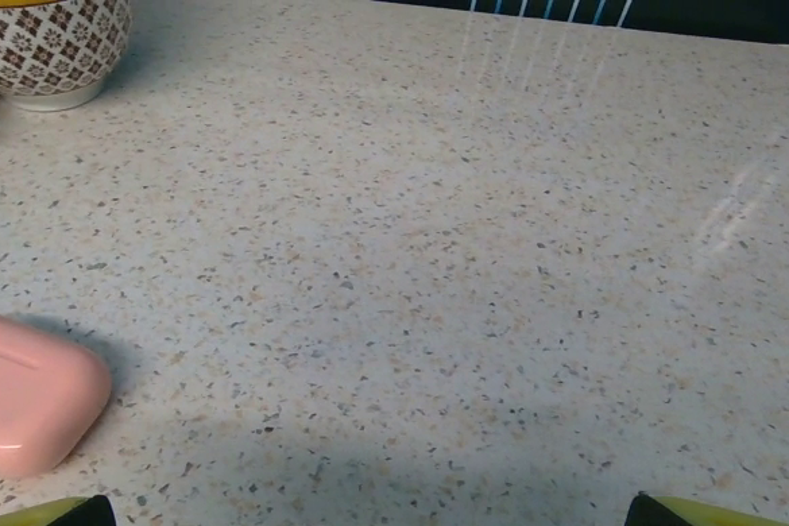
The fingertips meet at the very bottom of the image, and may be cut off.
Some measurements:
The pink case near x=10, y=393 lies ahead of the gripper tips, along the gripper axis, by 6.0 centimetres.
The lateral shift required before the jaws line up with the pink case is 10.3 centimetres left.
